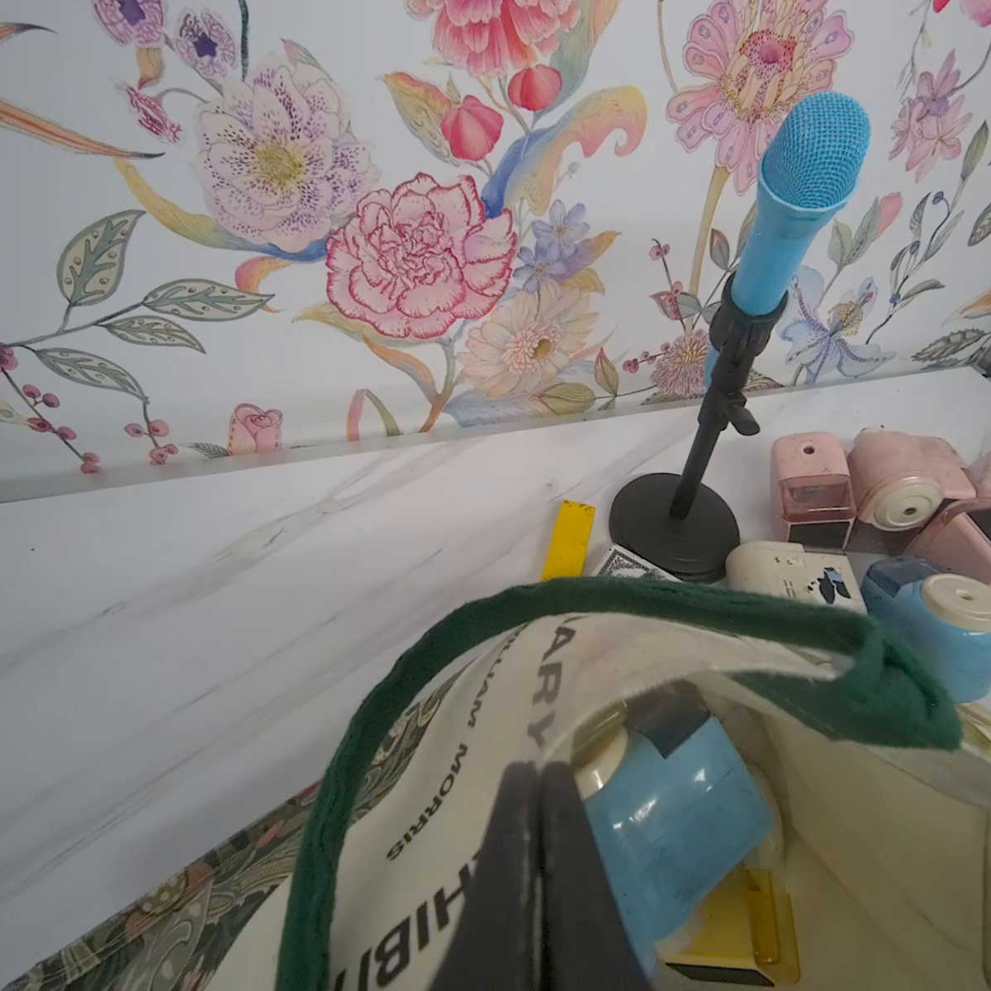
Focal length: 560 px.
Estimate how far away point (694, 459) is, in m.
0.414
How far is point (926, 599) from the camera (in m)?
0.366
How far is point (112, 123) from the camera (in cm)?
34.6
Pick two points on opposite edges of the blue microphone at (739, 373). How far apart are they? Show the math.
Real span ≈ 30.0 cm
Opposite edges: (657, 565), (857, 104)
Span in pixels = √((857 − 657)² + (565 − 104)²) = 503 px
